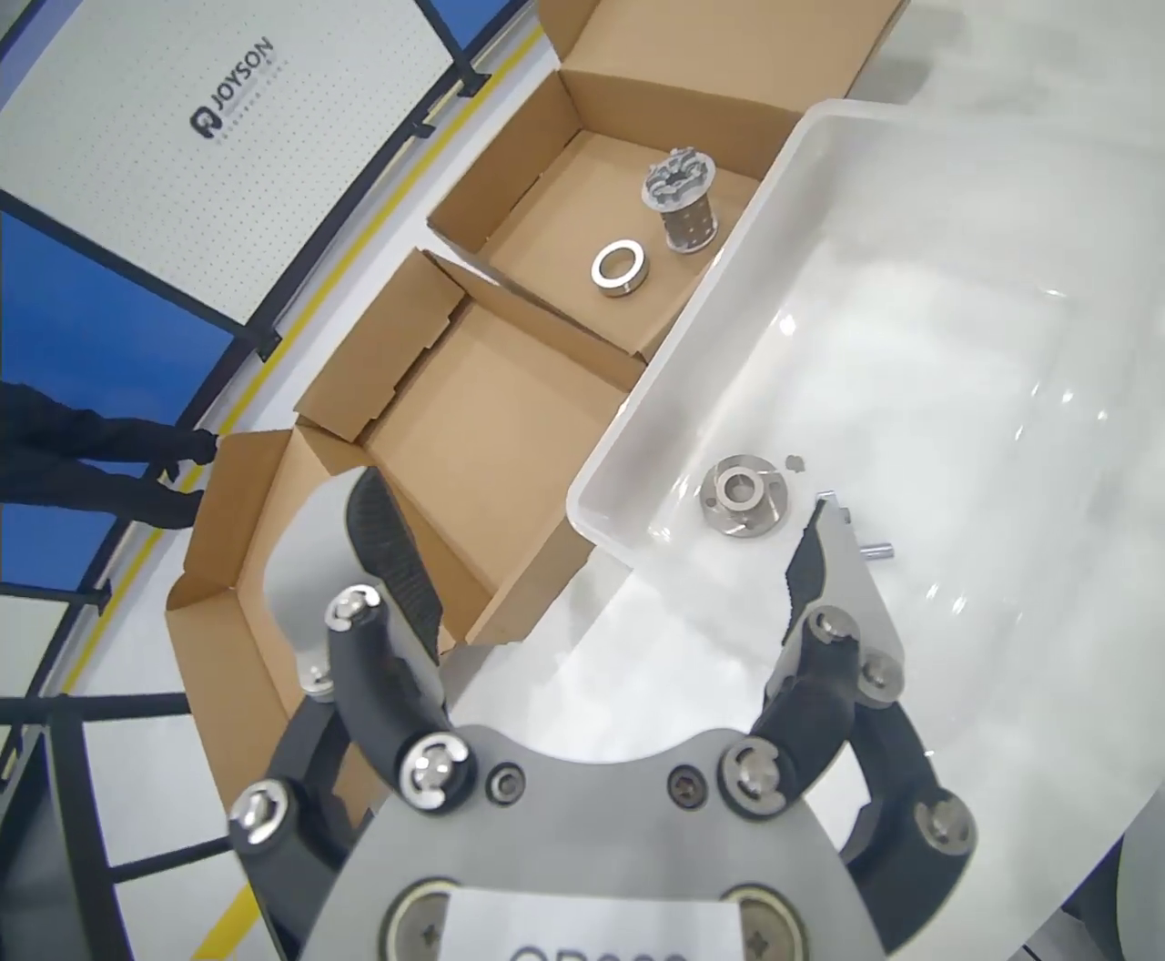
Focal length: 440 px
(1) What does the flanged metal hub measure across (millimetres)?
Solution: Roughly 56 mm
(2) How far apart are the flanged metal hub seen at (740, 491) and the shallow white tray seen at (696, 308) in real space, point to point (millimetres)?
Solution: Roughly 120 mm
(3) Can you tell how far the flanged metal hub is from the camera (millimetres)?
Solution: Roughly 288 mm
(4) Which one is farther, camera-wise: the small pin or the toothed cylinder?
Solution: The toothed cylinder
